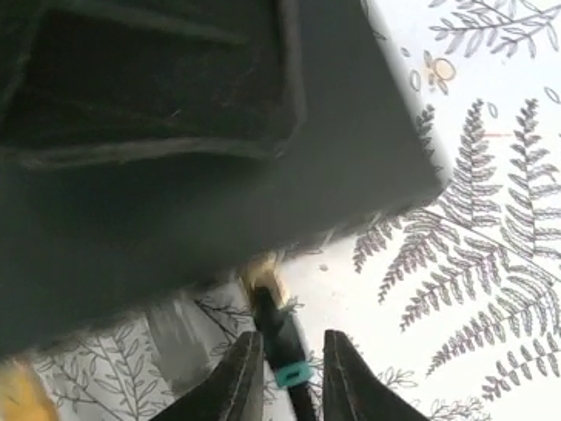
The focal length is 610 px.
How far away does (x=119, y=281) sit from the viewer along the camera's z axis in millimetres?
160

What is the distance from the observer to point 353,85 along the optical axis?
171 millimetres

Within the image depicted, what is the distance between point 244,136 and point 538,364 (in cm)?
14.4

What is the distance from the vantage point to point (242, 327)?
20.0 cm

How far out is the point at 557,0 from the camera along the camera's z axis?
0.217m

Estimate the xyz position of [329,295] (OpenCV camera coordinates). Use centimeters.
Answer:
(1.6, 2.9, 20.2)

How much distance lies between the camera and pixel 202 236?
161 mm

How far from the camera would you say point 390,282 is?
204 mm

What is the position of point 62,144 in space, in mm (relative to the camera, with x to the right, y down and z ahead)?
(-32, -10, 91)

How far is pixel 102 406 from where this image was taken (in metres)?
0.194

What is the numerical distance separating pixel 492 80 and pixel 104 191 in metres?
0.137

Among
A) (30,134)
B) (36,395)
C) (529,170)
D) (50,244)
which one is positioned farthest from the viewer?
(529,170)

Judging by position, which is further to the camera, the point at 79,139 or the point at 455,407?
the point at 455,407

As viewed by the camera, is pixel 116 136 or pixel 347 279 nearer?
pixel 116 136

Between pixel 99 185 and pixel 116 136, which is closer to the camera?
pixel 116 136

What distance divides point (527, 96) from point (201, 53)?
0.480 feet

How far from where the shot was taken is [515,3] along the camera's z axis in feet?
0.708

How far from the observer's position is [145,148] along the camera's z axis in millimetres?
109

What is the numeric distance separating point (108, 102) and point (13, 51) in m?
0.026

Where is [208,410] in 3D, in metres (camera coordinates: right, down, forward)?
(-0.011, 0.031, 0.092)

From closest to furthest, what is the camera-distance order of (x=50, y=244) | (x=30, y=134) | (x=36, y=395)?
(x=30, y=134) < (x=50, y=244) < (x=36, y=395)

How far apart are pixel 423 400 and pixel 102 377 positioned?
10.8 cm
